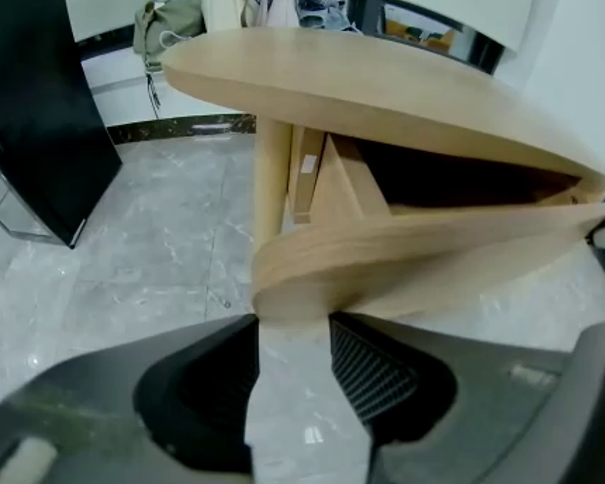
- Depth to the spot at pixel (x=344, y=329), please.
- 9.3 centimeters.
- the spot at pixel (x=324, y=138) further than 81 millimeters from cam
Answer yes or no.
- Yes.
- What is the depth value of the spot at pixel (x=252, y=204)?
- 62.6 centimeters.
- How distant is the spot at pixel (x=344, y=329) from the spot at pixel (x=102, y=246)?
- 71.9 centimeters.
